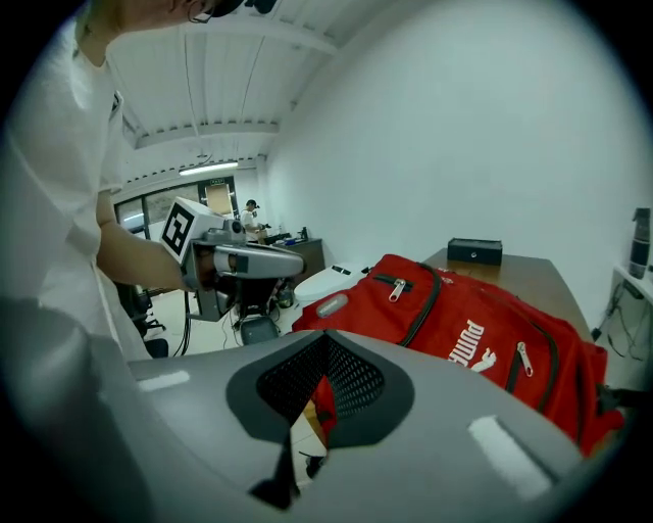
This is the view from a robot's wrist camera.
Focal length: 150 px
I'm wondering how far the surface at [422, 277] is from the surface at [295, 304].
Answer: Approx. 180.6 cm
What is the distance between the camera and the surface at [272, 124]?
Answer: Approx. 212.5 cm
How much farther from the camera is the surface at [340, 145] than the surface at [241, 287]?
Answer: Approx. 100.5 cm
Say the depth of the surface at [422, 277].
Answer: Approx. 22.4 cm
